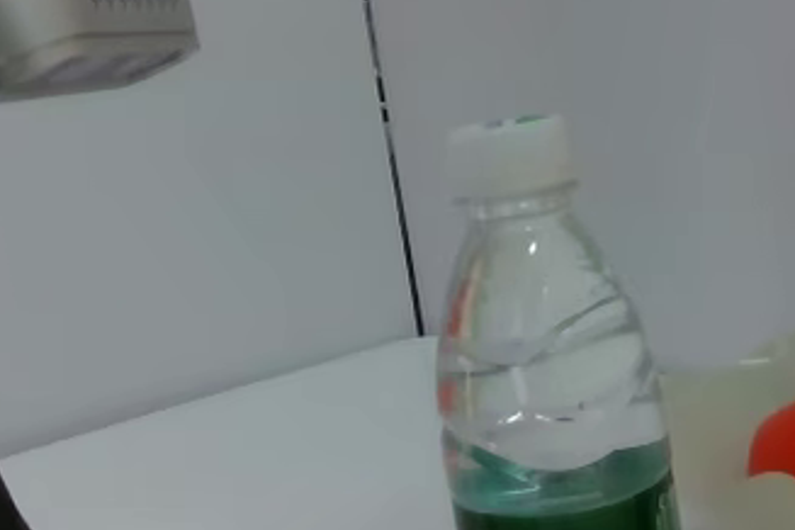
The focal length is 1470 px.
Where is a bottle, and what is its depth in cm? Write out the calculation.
Location: (562, 470)
Edge pixels: (442, 434), (660, 399)
Size in the image = sqrt((660 - 442)^2 + (434 - 399)^2) = 221 px
Real size: about 5.9 cm
Depth = focal length * real size / size in the image = 1470 * 5.9 / 221 = 39.2 cm
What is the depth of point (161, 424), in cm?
87.0
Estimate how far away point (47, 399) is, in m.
0.878
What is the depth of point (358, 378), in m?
0.906
